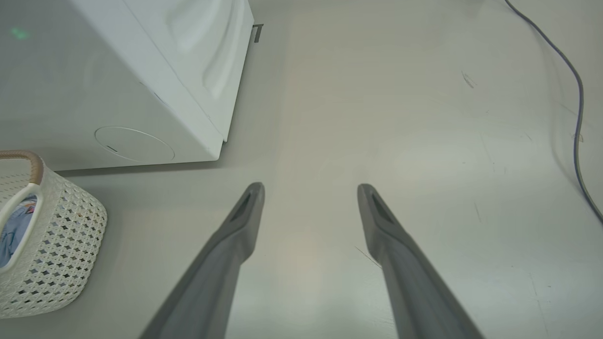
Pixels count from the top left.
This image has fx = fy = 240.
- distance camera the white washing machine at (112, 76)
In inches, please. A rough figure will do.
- 10 in
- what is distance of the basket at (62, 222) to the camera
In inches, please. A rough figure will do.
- 13 in
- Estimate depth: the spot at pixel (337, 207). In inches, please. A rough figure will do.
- 15 in
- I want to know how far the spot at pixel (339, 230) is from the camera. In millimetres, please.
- 354 mm
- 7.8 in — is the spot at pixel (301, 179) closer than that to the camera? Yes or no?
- no
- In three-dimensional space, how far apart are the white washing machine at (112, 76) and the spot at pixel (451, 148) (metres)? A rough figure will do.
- 0.48 m
